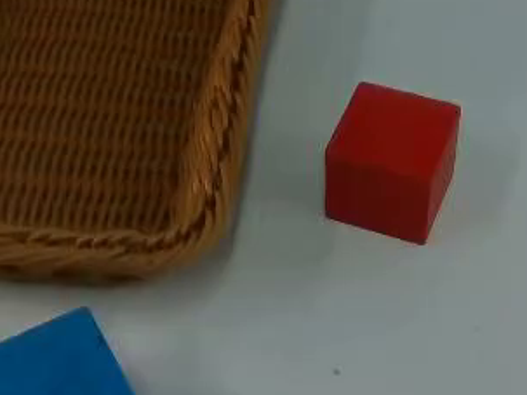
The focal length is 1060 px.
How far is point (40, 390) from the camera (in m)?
0.390
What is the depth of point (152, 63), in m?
0.554
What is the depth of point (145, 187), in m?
0.497
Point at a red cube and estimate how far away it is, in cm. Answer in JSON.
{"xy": [392, 159], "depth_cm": 45.7}
